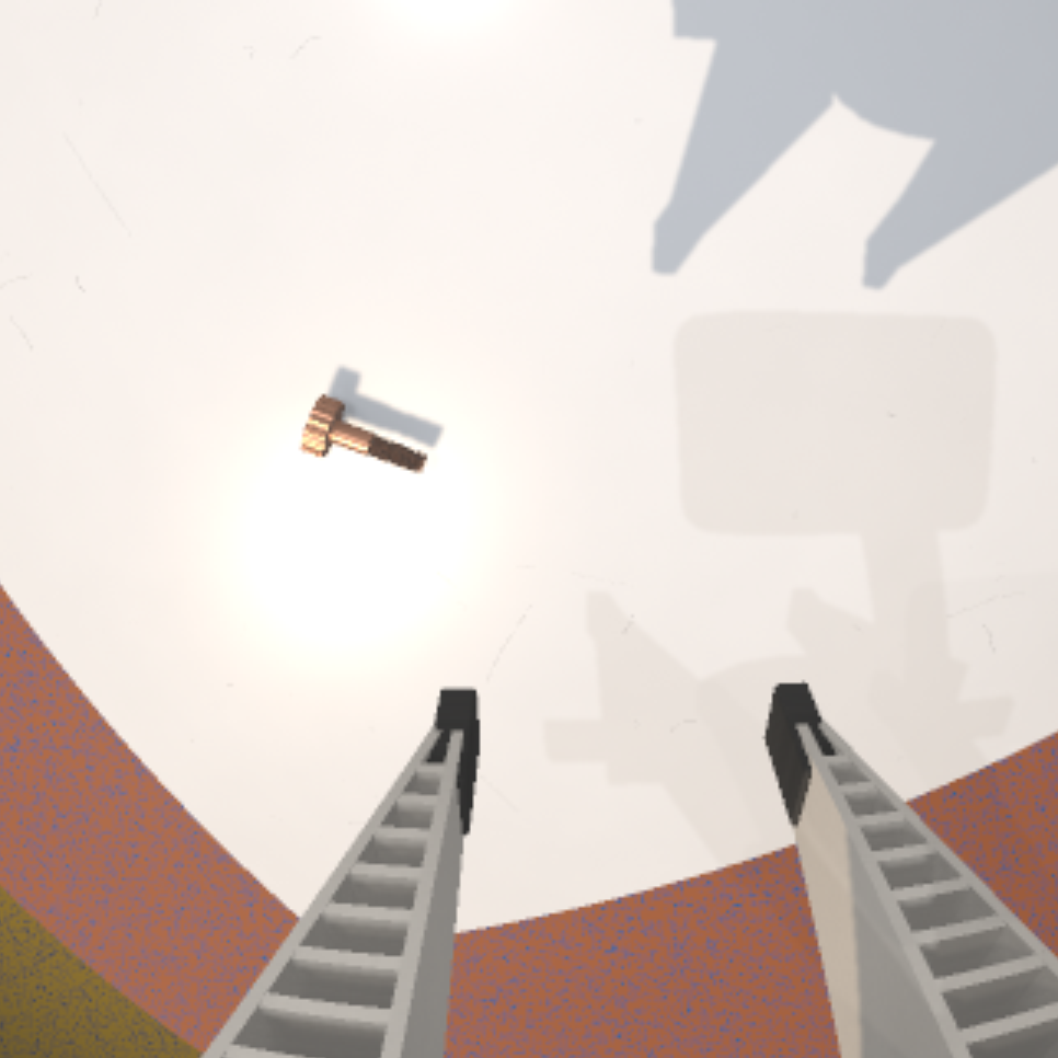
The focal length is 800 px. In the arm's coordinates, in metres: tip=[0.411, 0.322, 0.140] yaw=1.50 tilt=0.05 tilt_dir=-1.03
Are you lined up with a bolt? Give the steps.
Bolt: at (356, 438)
Where the gripper would land: (615, 466)
Offset right in the image ≈ -0.061 m
Offset up in the image ≈ 0.010 m
Image right, in the arm's axes = (cos(yaw), sin(yaw)) = (cos(1.50), sin(1.50)) = (0.071, 0.997)
Image up, in the arm's axes = (-sin(yaw), cos(yaw)) = (-0.997, 0.071)
Move = offset right * image right + offset up * image up = -0.061 * (0.071, 0.997) + 0.010 * (-0.997, 0.071) = (-0.014, -0.060) m
Goal = tip + move = (0.411, 0.322) + (-0.014, -0.060) = (0.397, 0.262) m
Distance to move = sqrt((-0.014)^2 + (-0.060)^2) = 0.062 m
Lined up (within 0.02 m)? 0.062 >= 0.02, so no
